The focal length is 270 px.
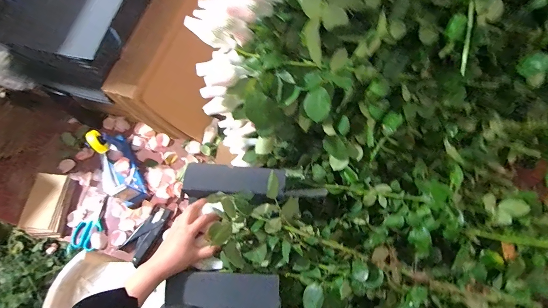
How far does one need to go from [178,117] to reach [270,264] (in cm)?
45.5

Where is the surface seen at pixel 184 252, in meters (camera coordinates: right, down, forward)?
(-0.167, 0.183, 0.513)

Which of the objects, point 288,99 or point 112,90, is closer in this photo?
point 288,99

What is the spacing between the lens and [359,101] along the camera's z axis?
510mm

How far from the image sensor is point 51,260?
1.367 meters

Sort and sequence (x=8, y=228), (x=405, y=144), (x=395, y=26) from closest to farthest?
(x=395, y=26)
(x=405, y=144)
(x=8, y=228)

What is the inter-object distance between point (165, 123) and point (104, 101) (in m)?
0.148

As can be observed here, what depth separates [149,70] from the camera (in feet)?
2.160

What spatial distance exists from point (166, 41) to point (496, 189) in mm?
929

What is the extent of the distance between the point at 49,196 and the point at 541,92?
1.182 m

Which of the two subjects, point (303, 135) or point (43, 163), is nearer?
point (303, 135)

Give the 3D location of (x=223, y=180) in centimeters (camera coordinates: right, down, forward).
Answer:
(-10.8, 5.8, 59.3)

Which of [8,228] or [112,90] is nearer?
[112,90]

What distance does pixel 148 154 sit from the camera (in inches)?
31.21

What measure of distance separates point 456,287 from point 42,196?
38.44 inches

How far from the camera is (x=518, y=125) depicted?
0.606 m

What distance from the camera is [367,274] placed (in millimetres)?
510

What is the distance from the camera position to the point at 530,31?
1.539 ft

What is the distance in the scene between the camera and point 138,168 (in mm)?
747

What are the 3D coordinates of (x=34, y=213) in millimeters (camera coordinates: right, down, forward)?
(-608, 152, 706)

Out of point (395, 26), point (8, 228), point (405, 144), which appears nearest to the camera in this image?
point (395, 26)

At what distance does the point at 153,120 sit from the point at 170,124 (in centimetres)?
4.4

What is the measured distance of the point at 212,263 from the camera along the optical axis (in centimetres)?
53.5
